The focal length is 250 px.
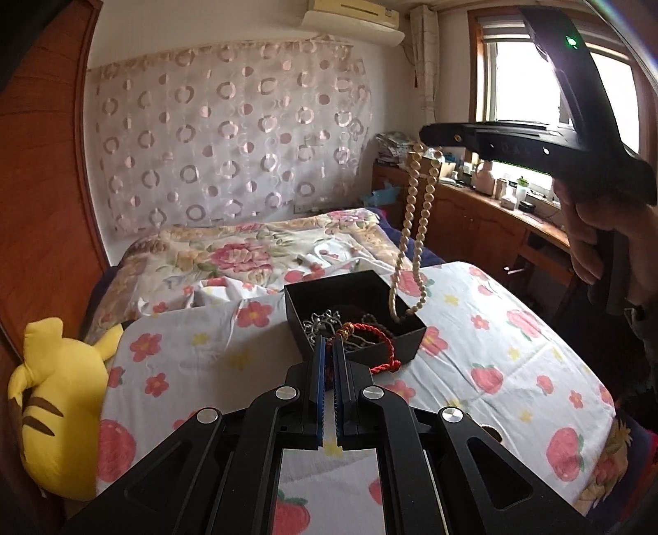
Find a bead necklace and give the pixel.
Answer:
(419,232)

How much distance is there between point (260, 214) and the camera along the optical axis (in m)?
2.02

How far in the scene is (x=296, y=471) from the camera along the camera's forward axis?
0.18 m

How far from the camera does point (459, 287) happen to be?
0.43m

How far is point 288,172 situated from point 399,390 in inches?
78.48

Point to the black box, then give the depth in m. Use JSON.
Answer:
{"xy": [405, 339], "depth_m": 0.253}

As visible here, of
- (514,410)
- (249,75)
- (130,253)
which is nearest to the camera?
(514,410)

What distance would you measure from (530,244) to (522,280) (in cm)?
20.6

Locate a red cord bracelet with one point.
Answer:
(376, 335)

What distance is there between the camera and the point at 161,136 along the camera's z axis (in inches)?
52.69

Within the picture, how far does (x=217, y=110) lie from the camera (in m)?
1.43

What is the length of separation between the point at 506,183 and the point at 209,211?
7.225 feet

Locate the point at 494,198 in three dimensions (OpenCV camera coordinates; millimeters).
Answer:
(1106, -542, 1366)

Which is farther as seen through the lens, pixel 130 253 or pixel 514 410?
pixel 130 253

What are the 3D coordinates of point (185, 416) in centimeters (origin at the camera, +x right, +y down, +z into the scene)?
(-15.1, 14.4, 20.7)

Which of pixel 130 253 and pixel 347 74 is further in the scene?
pixel 347 74

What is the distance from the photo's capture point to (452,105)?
5.131 ft

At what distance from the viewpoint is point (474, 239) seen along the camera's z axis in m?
1.37

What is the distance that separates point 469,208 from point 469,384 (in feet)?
4.69

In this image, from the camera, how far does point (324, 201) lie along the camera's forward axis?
2146mm
